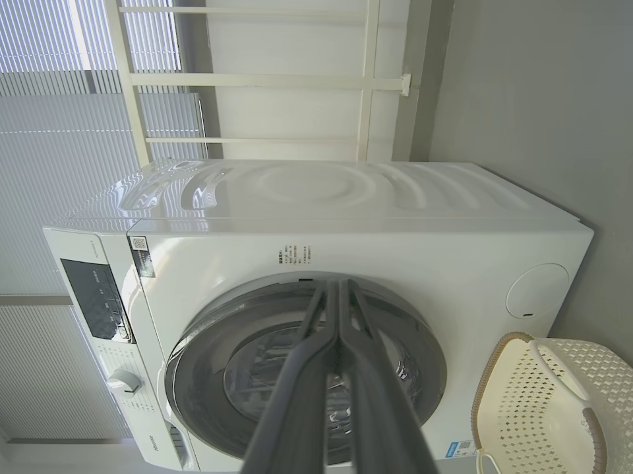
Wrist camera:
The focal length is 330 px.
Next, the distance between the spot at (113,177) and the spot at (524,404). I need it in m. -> They're about 1.478 m apart.
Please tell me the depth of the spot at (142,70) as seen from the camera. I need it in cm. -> Around 108.2 cm.
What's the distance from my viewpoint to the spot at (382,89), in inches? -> The spot at (382,89) sits about 41.7 in away.
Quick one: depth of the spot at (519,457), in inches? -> Estimated at 20.7 in.
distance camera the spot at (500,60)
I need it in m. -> Around 0.704 m.
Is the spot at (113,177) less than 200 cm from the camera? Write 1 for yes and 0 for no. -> 1
